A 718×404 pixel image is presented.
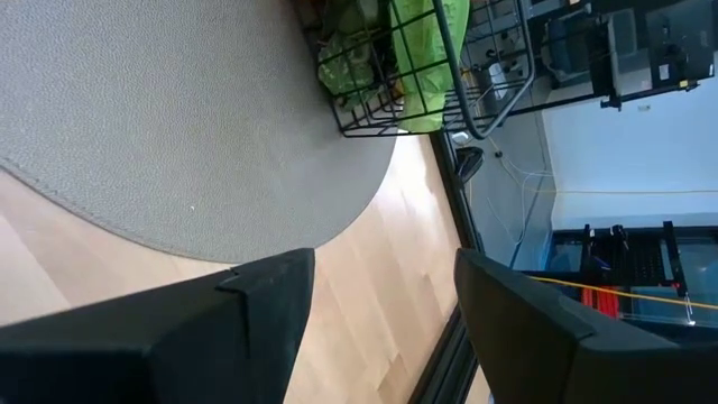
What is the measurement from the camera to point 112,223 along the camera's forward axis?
17.7 cm

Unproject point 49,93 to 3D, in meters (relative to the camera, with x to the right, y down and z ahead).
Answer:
(-0.138, -0.048, 0.160)

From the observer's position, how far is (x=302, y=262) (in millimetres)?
92

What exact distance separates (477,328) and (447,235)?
387 mm

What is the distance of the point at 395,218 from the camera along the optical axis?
0.381 metres

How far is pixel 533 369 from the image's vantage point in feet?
0.231

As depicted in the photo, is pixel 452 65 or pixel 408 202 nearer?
pixel 452 65

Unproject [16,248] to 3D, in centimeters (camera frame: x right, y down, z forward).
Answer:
(-14.2, 1.9, 14.9)

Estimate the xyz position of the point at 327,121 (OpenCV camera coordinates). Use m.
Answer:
(-0.027, -0.069, 0.309)

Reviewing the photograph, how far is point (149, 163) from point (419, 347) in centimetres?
32.0

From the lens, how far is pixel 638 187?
299.9 cm

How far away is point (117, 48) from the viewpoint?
18.3 centimetres

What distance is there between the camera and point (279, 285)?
3.02 inches

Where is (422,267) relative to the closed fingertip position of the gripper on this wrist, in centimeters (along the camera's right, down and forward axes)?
(6.2, 5.6, 30.6)

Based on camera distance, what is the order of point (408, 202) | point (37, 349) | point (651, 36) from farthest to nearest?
point (651, 36) > point (408, 202) > point (37, 349)

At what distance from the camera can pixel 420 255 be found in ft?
1.359

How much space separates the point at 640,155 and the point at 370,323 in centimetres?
347.1

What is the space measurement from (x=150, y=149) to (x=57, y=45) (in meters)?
0.058

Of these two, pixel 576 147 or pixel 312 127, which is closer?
pixel 312 127

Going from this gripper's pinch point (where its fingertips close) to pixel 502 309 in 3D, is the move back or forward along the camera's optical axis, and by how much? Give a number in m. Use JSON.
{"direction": "back", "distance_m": 0.028}

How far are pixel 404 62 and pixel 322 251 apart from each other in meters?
0.160

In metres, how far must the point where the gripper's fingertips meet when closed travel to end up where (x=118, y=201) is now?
0.149

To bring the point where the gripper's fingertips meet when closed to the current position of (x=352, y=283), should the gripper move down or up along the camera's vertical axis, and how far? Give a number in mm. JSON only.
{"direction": "down", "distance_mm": 52}

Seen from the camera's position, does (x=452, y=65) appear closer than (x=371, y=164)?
Yes

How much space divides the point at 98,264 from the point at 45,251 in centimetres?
2.1

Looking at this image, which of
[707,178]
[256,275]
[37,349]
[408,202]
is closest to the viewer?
[37,349]

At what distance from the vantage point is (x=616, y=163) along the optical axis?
3.017 meters
